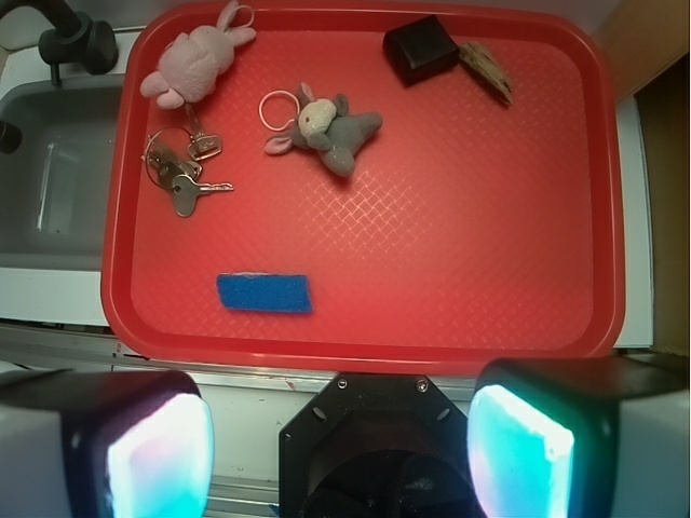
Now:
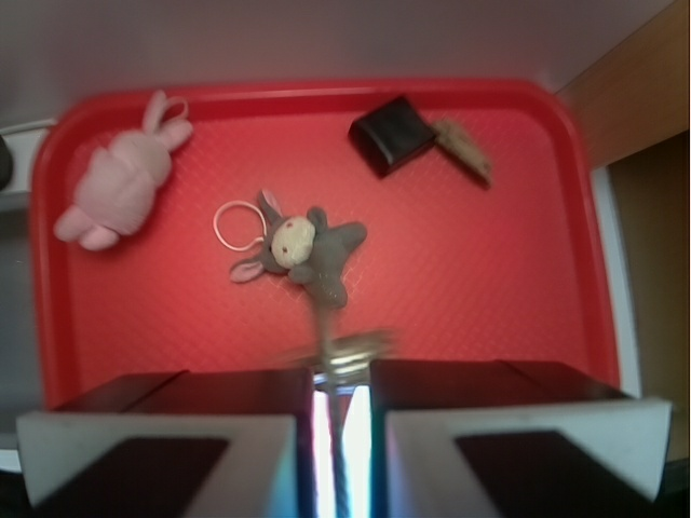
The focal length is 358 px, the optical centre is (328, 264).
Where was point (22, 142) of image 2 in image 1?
[127, 39]
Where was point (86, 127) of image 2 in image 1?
[176, 28]
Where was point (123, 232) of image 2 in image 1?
[188, 98]
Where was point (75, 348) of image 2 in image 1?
[139, 189]
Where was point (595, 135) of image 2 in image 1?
[620, 69]
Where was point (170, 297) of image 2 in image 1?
[216, 160]
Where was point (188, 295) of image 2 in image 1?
[230, 160]
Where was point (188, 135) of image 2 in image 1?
[251, 37]
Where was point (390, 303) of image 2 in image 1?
[397, 192]
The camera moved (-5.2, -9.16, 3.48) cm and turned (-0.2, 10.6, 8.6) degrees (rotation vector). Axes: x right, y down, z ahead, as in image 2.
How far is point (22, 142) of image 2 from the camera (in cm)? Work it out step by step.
In image 1: (127, 39)
Lens distortion: too large to triangulate
Depth ≈ 24.0 cm
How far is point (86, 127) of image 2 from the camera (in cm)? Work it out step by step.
In image 1: (176, 28)
Lens distortion: too large to triangulate
Depth ≈ 23.4 cm
